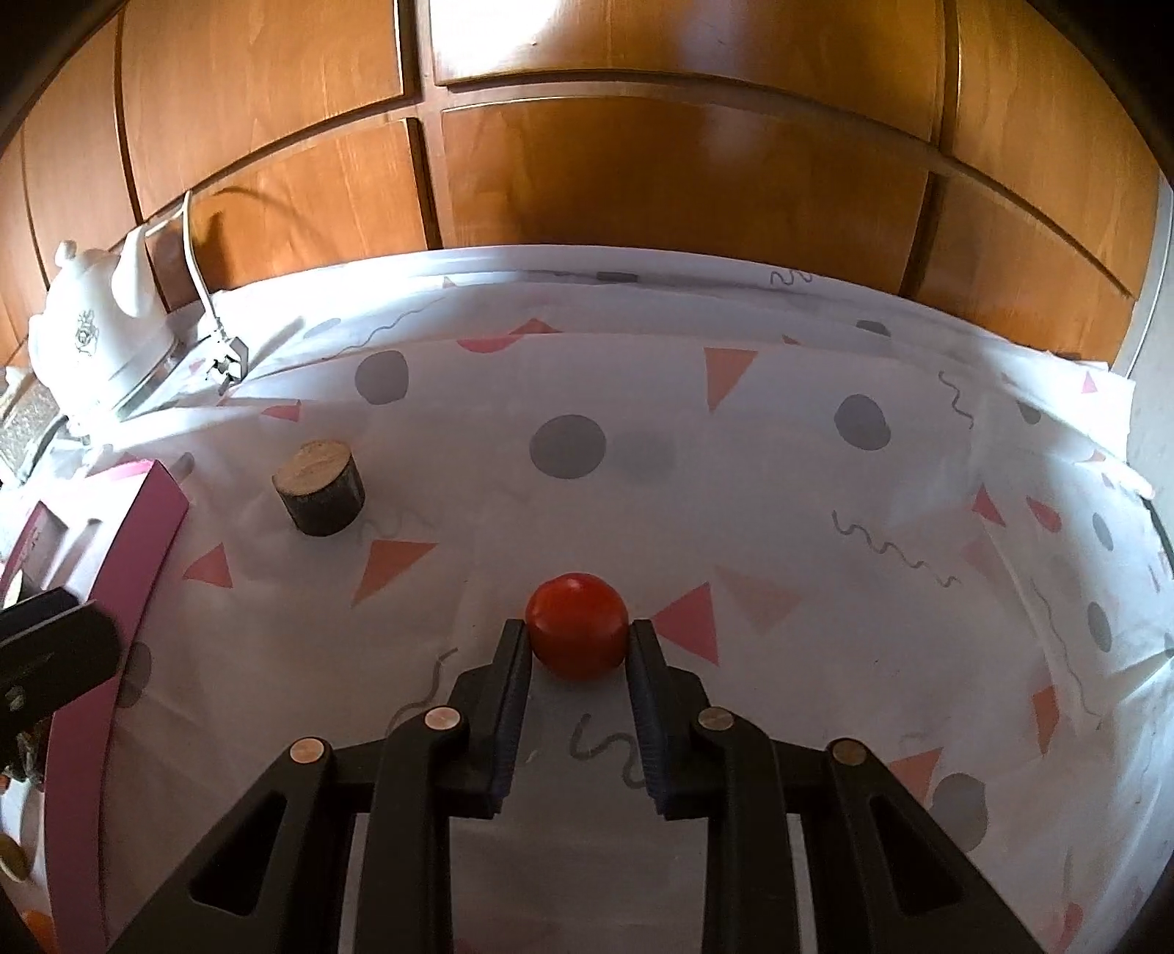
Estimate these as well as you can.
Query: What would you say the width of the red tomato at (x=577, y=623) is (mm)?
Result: around 26 mm
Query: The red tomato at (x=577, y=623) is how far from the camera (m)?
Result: around 0.109 m
